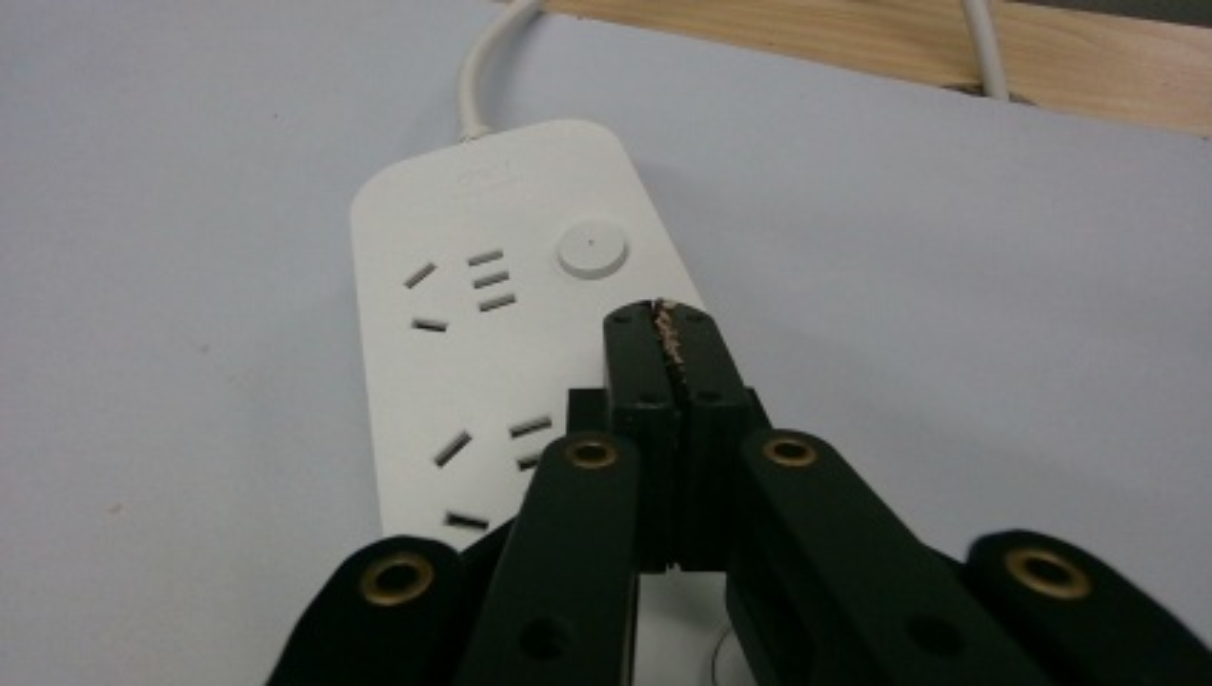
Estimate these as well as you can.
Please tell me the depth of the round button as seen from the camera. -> 13 cm
